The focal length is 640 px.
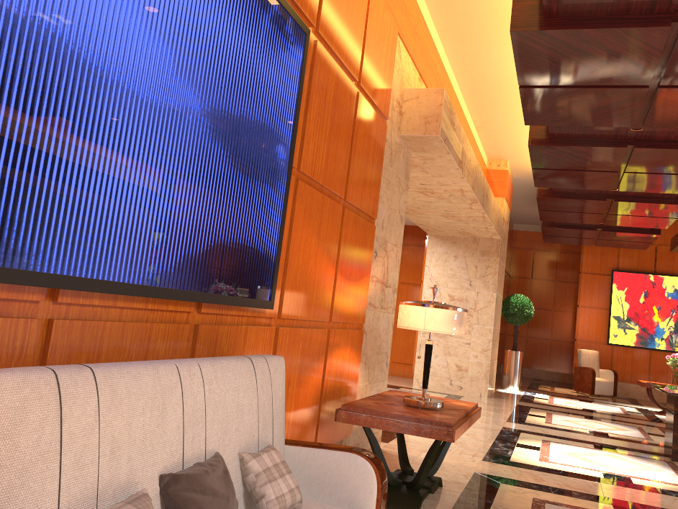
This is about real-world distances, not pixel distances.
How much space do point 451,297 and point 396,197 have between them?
6.04m

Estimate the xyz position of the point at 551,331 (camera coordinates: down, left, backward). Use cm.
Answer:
(208, -575, -1724)

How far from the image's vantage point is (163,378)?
6.49 feet

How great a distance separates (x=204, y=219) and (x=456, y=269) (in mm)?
9251

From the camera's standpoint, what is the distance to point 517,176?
40.8 feet

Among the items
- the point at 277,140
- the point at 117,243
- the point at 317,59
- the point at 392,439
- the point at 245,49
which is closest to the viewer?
the point at 117,243

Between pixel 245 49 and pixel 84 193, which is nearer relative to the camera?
pixel 84 193

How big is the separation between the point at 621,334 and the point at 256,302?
13.6 meters

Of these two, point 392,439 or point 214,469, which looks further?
point 392,439

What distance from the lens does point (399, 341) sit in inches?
507

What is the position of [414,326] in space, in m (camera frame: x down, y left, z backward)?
(0.46, -0.48, -4.08)

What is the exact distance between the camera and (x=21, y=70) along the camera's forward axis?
5.30 ft

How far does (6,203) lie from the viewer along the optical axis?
1.62m

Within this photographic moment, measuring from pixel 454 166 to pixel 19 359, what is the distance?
5188 mm

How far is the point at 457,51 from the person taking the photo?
23.1ft

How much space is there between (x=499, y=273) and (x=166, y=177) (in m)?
9.84

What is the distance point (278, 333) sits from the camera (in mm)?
3380

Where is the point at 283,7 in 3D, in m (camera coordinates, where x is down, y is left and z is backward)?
(-1.17, 0.26, -2.97)

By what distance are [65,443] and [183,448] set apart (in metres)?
0.51

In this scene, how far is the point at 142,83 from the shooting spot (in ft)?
6.77

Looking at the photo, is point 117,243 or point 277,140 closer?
point 117,243

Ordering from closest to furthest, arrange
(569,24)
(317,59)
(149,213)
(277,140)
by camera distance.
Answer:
(149,213), (277,140), (317,59), (569,24)

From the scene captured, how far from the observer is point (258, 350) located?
3170 mm
